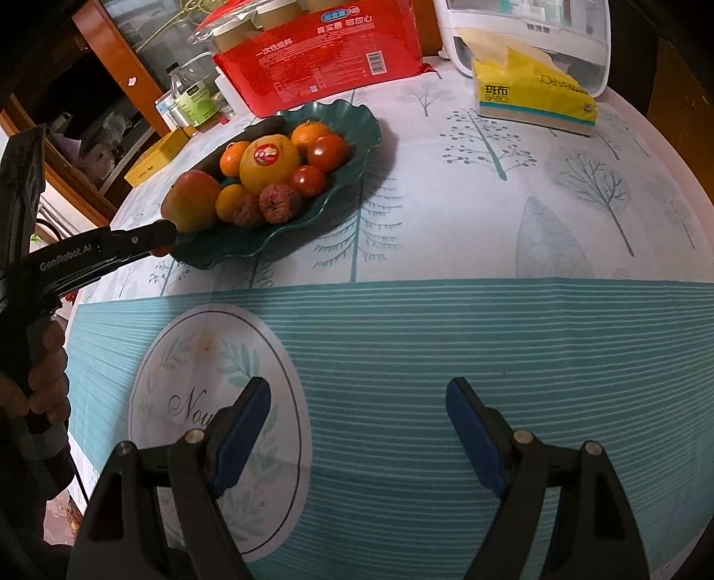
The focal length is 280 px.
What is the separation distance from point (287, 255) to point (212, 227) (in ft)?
0.331

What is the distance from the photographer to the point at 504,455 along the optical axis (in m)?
0.065

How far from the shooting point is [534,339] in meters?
0.126

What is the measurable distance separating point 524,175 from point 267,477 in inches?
11.15

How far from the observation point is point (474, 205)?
0.563 ft

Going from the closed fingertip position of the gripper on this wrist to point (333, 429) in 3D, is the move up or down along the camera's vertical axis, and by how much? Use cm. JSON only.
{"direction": "down", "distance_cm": 3.0}

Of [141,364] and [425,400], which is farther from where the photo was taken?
[141,364]

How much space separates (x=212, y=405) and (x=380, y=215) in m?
0.182

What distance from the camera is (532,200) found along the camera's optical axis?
0.160m

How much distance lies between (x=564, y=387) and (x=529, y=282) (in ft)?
0.212

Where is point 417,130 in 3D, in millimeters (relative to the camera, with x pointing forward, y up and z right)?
(227, 178, 60)

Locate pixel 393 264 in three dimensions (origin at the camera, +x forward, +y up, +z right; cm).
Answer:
(16.9, 2.7, 2.2)

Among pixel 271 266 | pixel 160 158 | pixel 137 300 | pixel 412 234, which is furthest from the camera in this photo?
pixel 160 158

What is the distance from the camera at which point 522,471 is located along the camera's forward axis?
0.056 m

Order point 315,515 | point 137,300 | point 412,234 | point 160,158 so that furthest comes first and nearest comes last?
point 160,158
point 137,300
point 412,234
point 315,515

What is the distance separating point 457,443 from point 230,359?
0.153 metres

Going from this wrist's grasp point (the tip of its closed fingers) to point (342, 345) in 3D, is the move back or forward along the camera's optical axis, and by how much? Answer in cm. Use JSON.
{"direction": "forward", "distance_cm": 2.7}

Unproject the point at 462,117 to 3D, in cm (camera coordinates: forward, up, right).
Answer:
(22.2, 20.2, 11.1)

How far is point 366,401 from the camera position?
0.139m

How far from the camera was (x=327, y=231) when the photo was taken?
19.6cm

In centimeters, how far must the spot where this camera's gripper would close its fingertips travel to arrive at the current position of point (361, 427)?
2.7

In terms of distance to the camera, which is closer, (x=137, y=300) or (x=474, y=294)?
(x=474, y=294)

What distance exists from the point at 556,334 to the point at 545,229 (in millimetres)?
75

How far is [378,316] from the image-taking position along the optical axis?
0.517 ft

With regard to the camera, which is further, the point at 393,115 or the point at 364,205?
the point at 393,115

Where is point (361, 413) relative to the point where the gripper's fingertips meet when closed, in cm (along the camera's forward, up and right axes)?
(0.8, -2.0, 0.1)

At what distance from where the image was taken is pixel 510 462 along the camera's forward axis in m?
0.063
